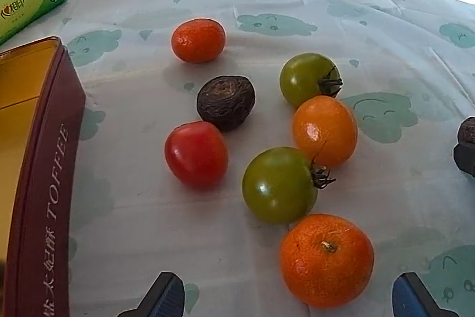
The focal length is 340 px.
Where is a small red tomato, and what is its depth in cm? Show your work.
Position in the image: (197, 157)
Endpoints: (186, 124), (207, 187)
Apparent size = sqrt((207 - 186)**2 + (187 - 124)**2) = 66 px
Real size ~ 3.3 cm
Depth = focal length * real size / apparent size = 340 * 3.3 / 66 = 17.0 cm
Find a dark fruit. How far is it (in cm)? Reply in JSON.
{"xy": [225, 102], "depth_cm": 18.2}
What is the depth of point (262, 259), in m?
0.159
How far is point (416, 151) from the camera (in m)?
0.204
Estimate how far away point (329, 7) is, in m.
0.288
